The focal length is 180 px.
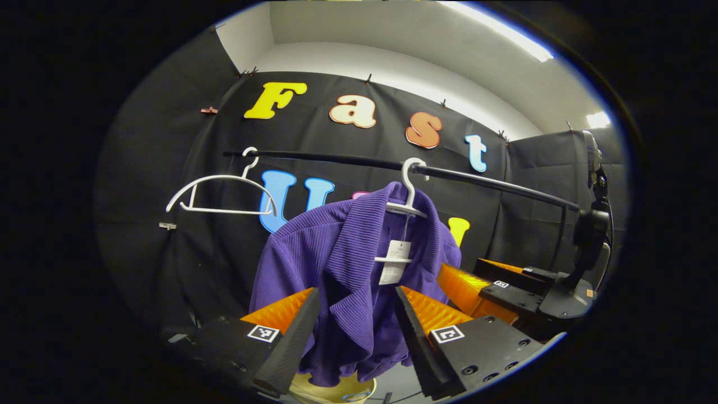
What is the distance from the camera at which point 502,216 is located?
0.84 meters

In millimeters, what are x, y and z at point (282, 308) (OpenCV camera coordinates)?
(-56, 87, 104)

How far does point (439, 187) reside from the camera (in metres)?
0.82

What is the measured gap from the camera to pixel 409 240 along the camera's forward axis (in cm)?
30.8

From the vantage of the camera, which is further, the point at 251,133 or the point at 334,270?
the point at 251,133

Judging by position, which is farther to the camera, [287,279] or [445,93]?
[445,93]

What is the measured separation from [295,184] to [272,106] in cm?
52.3

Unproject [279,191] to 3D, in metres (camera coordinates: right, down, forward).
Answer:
(-0.338, -0.067, 0.712)

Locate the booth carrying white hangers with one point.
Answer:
(221, 190)

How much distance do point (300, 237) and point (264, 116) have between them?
849 mm

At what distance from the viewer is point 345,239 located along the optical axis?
221 millimetres

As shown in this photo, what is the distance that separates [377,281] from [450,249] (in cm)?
16.4

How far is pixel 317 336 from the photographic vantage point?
0.20 meters

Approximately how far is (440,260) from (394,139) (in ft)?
2.33

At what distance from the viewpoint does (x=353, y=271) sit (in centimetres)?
20.4

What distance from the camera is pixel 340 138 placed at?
773mm

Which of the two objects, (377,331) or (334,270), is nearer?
(334,270)

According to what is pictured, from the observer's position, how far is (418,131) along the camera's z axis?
0.83 m
